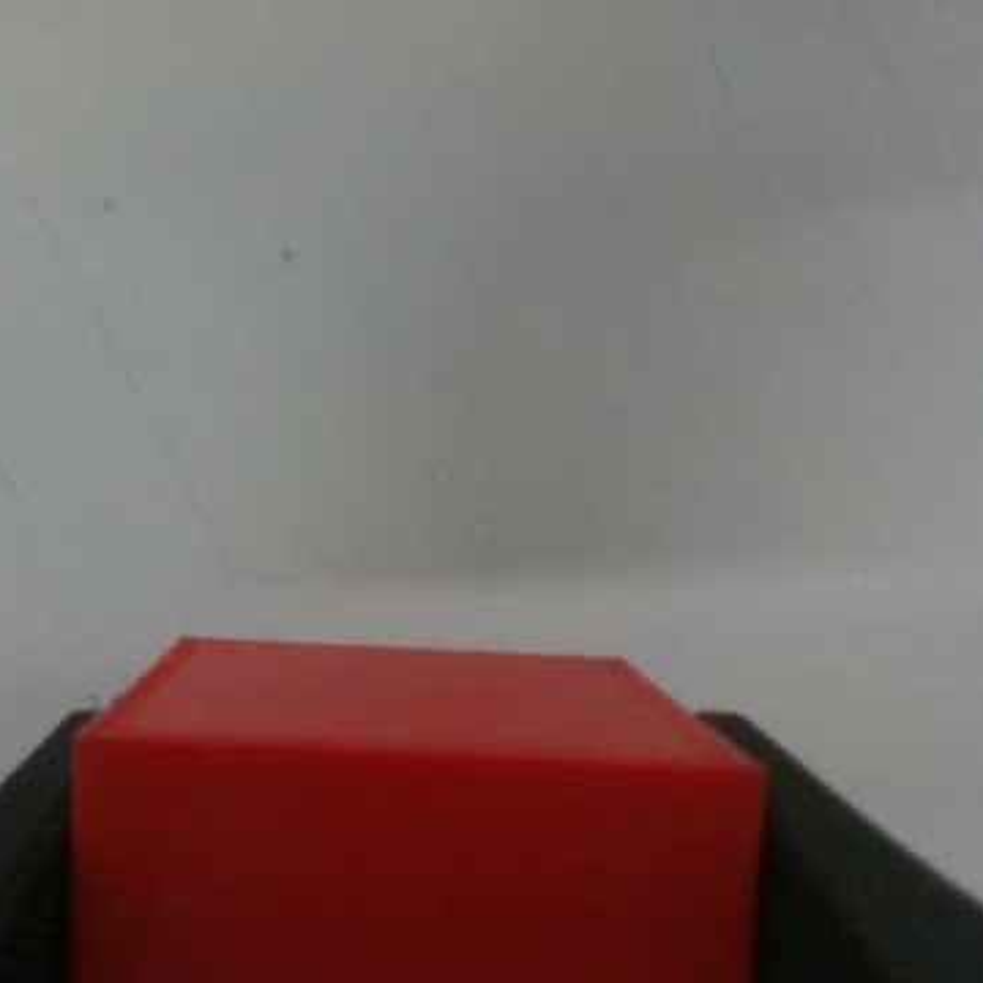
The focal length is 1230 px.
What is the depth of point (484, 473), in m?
0.194
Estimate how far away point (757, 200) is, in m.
0.192
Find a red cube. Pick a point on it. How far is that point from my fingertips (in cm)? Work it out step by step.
Where the fingertips would meet: at (391, 818), depth ~ 11.9 cm
Red cube: at (372, 815), depth ~ 9.3 cm
Forward = object depth - fingertip depth = 9.3 - 11.9 = -2.6 cm
Right of the fingertips ~ -0.3 cm
Down from the fingertips ~ -0.7 cm
Straight-line distance = sqrt(forward**2 + right**2 + down**2) = sqrt((-2.6)**2 + (-0.3)**2 + (-0.7)**2) = 2.7 cm
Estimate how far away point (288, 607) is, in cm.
19.5
